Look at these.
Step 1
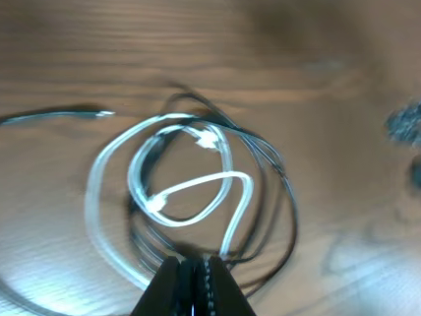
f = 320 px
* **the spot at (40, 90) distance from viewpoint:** 25 cm
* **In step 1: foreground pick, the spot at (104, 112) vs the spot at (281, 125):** the spot at (104, 112)
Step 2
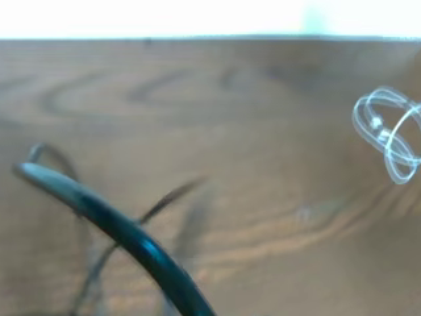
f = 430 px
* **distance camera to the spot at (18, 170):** 44 cm
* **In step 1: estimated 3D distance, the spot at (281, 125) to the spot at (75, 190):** 24 cm
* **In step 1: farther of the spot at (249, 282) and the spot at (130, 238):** the spot at (249, 282)
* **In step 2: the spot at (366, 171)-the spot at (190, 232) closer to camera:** the spot at (190, 232)
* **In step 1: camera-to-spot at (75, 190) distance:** 26 cm
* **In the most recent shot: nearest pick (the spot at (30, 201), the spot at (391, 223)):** the spot at (30, 201)
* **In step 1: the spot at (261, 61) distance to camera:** 38 cm
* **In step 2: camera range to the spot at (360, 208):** 58 cm
